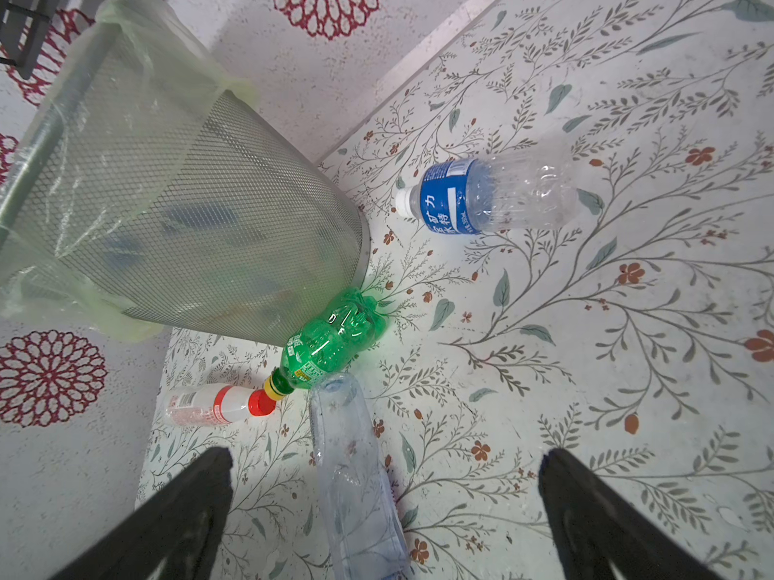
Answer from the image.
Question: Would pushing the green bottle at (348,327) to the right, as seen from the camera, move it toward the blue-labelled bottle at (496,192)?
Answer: yes

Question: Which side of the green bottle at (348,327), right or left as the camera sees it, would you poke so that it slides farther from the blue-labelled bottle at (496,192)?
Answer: right

